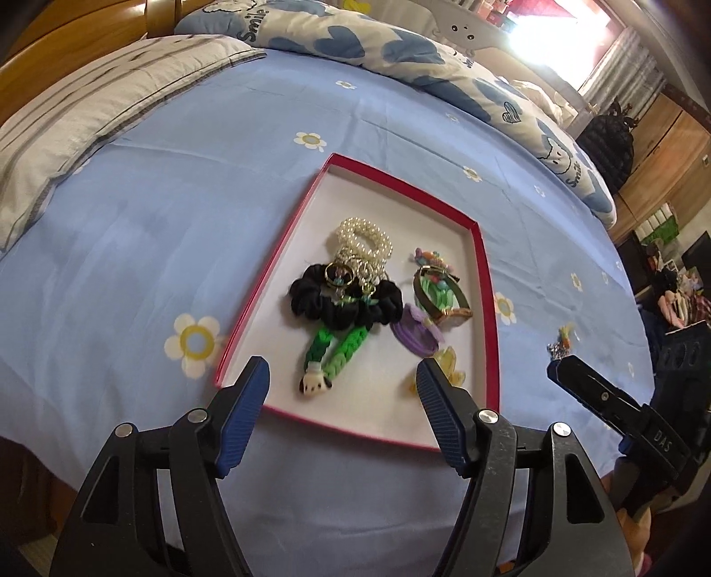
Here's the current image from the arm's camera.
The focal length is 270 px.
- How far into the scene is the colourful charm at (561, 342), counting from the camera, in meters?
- The camera is 0.316 m from the colourful charm at (561, 342).
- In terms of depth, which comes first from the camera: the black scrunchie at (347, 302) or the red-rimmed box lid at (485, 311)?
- The black scrunchie is closer to the camera.
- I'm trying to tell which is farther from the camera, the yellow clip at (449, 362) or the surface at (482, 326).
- The surface at (482, 326) is further.
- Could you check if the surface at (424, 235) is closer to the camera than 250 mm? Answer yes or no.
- no
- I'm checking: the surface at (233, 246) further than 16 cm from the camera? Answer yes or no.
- yes
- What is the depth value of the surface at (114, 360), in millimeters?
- Depth: 139 mm.
